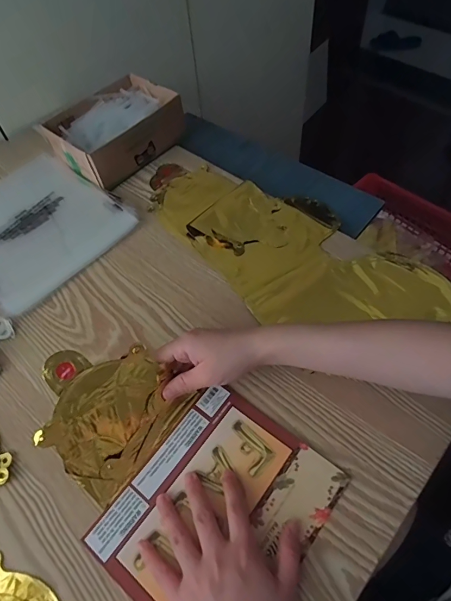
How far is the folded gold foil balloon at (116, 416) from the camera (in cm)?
37.9
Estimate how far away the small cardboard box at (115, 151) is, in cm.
63.0
